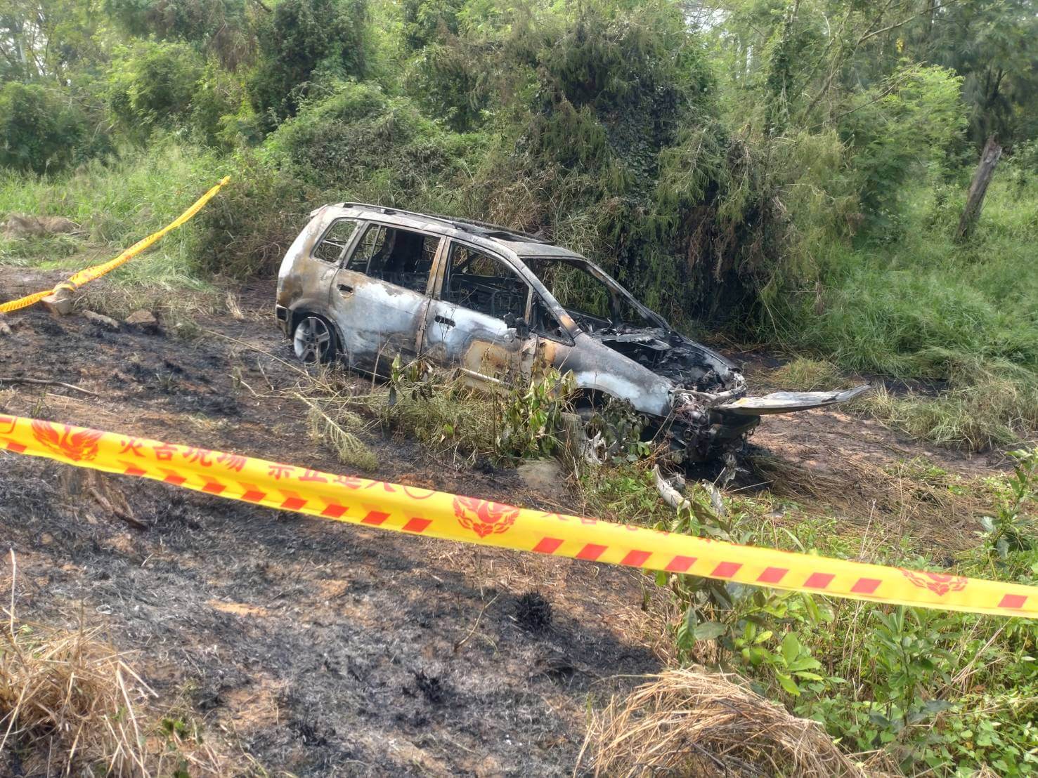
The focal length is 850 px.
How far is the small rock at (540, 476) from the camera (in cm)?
546.9
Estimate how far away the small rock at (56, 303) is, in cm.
798.4
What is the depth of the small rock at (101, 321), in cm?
804.7
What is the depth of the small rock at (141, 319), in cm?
832.4
